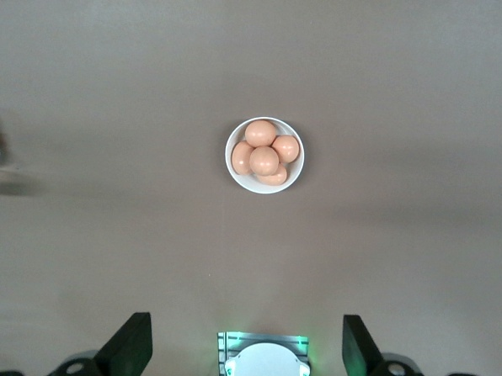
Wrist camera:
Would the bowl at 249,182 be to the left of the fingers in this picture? Yes
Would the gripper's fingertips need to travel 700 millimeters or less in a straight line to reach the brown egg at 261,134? Yes
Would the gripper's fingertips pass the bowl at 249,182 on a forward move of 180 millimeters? No
